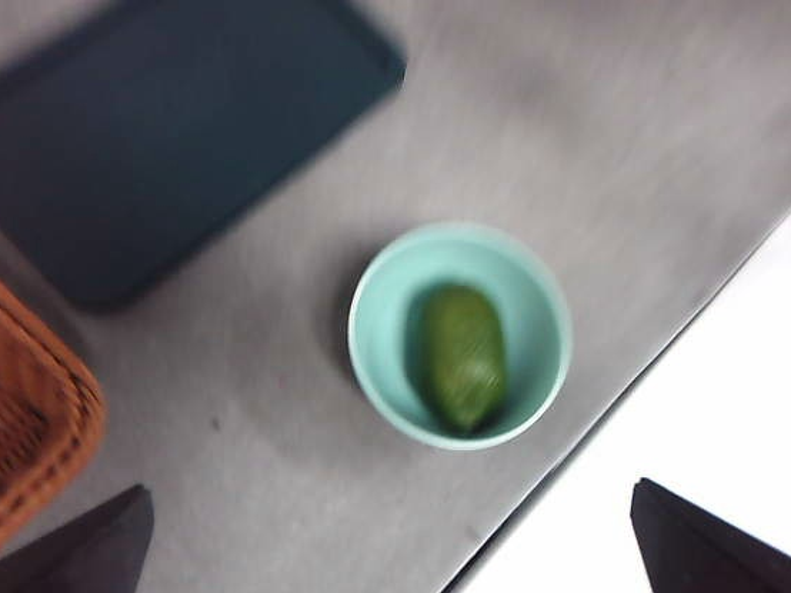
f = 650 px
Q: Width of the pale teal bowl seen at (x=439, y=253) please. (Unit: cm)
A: ~12.0 cm
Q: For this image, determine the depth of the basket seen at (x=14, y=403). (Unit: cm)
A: ~34.1 cm
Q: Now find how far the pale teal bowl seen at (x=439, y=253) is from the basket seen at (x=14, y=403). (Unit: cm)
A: ~24.1 cm
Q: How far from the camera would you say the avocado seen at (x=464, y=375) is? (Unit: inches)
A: ~13.4 in
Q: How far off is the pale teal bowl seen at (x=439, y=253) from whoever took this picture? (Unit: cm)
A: ~37.0 cm
